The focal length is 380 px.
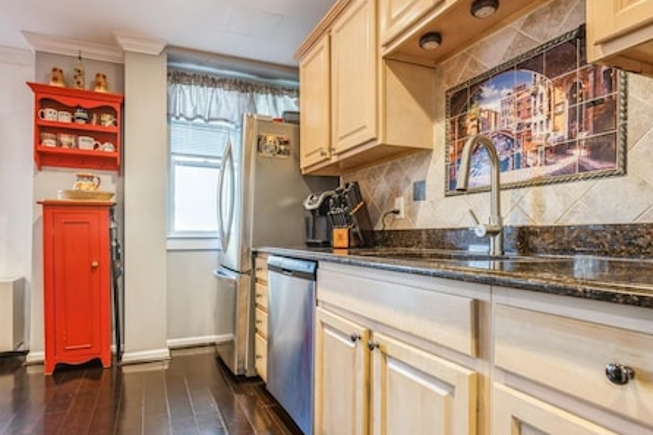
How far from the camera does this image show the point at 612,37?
985 mm

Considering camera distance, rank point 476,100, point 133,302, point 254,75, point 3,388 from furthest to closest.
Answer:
point 254,75, point 133,302, point 3,388, point 476,100

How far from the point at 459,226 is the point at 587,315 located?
1.15 metres

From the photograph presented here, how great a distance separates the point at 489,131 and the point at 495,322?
3.55 feet

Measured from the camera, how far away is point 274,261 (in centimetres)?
201

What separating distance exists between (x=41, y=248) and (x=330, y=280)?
100 inches

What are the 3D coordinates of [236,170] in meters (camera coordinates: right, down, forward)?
(-0.63, -0.31, 2.62)

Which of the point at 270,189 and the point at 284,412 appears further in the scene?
the point at 270,189

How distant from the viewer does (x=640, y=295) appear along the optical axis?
55cm

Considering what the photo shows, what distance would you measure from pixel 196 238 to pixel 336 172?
1423mm

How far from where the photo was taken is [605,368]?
601 mm

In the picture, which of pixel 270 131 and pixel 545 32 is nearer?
pixel 545 32

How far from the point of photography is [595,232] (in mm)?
1253

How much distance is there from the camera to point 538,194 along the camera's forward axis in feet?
4.76

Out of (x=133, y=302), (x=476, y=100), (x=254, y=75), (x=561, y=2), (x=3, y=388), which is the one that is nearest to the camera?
(x=561, y=2)

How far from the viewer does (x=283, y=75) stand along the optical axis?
3455mm

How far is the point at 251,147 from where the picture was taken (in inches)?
100

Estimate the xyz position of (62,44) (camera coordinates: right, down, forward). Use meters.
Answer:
(-2.04, -1.32, 2.91)

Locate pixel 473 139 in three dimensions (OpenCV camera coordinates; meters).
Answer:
(0.49, -0.26, 1.37)

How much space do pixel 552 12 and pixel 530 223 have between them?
726mm

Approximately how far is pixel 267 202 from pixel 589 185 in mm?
1764

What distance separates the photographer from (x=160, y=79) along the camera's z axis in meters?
2.99

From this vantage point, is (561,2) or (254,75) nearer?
(561,2)
